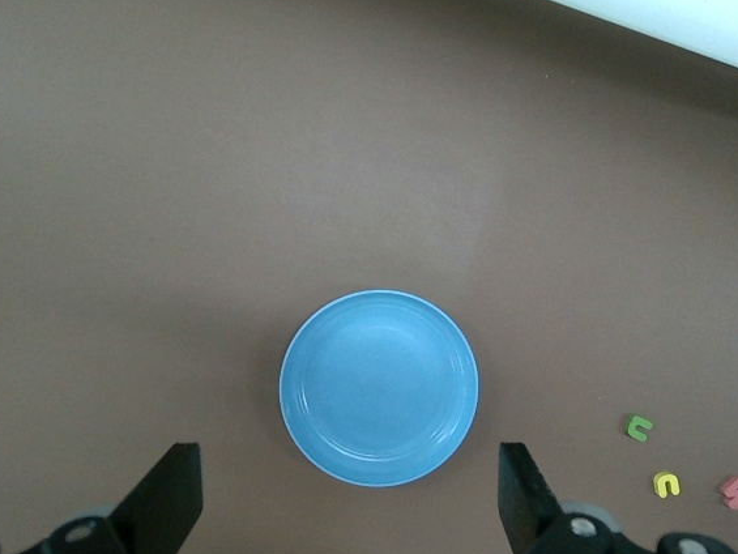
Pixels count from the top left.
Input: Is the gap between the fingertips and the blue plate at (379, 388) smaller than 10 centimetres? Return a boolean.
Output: false
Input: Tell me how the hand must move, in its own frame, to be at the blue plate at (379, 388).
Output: 0.6 centimetres to the right, then 9.9 centimetres down, then 35.0 centimetres forward
